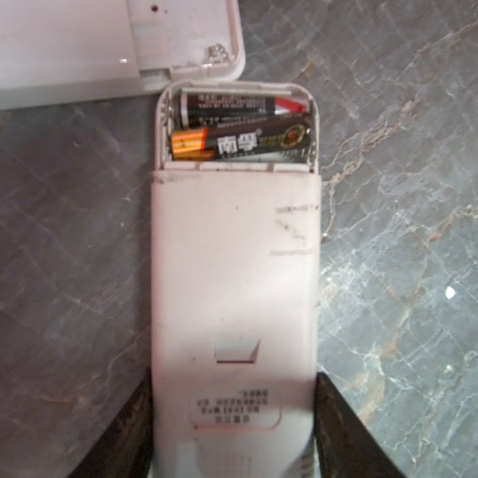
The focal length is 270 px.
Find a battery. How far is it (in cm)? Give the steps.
Location: (204, 108)
Edge pixels: (178, 107), (284, 114)
Apparent size = √((284 − 178)² + (114 − 107)²) = 106 px
Real size ≈ 3.4 cm
Distance = focal length × real size / apparent size = 270 × 3.4 / 106 = 8.7 cm
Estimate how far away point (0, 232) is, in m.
0.090
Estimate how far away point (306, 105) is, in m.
0.087
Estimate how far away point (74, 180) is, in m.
0.093
